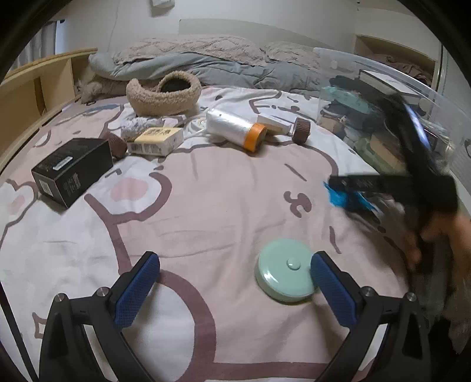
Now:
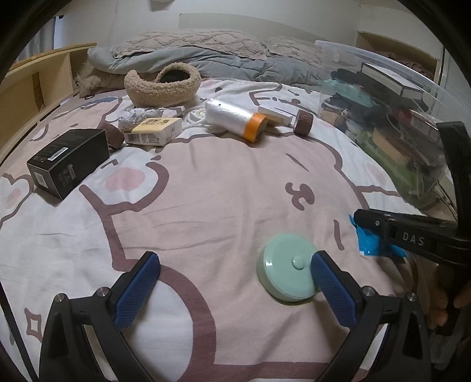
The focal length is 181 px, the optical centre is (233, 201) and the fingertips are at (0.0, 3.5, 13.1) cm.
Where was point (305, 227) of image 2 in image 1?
[302, 233]
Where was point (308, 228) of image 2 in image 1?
[305, 234]
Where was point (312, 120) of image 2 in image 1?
[310, 129]
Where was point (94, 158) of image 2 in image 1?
[98, 167]
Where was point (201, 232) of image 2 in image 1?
[202, 240]
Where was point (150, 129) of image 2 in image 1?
[153, 140]
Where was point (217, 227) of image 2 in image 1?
[217, 236]
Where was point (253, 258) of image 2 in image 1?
[251, 264]
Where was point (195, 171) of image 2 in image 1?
[196, 181]
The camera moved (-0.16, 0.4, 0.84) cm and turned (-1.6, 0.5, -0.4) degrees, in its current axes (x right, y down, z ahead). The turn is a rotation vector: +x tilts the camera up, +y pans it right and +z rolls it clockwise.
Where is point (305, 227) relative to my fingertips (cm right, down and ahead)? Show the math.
In image 1: (302, 233)
Lens distortion: small
Without the rotation = (302, 233) rotated by (1.6, -0.5, 0.4) degrees = (300, 228)
Parallax in x = 300 - 305 = -5 px, too small to triangulate
Depth: about 14.0 cm
Right of the camera: about 5.9 cm
Down from the camera: about 2.1 cm
From the fingertips = (right, down, depth) - fingertips = (5.9, 2.1, 14.0) - (0.0, 3.5, 13.1) = (5.9, -1.4, 0.9) cm
Would the fingertips close on that exact spot? no
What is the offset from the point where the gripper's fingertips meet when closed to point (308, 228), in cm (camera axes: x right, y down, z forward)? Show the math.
In image 1: (305, 234)
Lens distortion: small
Without the rotation = (305, 234) rotated by (1.6, -0.5, 0.4) degrees = (303, 229)
Parallax in x = 303 - 308 = -5 px, too small to triangulate
Depth: about 14.0 cm
Right of the camera: about 6.2 cm
Down from the camera: about 2.2 cm
From the fingertips = (right, down, depth) - fingertips = (6.2, 2.2, 14.0) - (0.0, 3.5, 13.1) = (6.2, -1.3, 0.9) cm
Would the fingertips close on that exact spot? no
